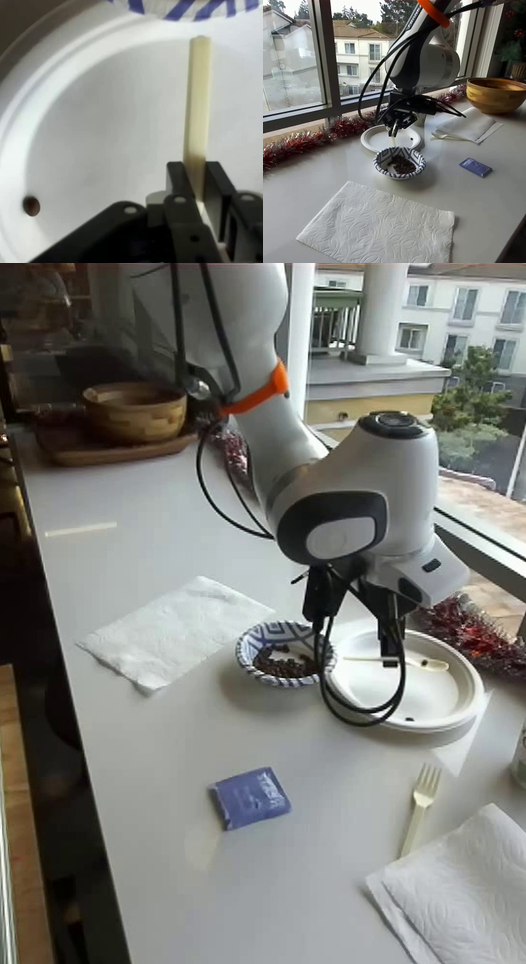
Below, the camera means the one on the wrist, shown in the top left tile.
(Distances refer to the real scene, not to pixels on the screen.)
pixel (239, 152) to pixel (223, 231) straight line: 3.5 in
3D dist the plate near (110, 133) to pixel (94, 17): 2.5 in
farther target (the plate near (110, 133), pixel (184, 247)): The plate near (110, 133)
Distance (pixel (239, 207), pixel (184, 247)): 1.5 in
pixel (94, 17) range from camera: 6.0 in
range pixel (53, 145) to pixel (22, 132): 0.7 in
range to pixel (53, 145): 7.4 in
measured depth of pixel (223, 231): 5.4 in
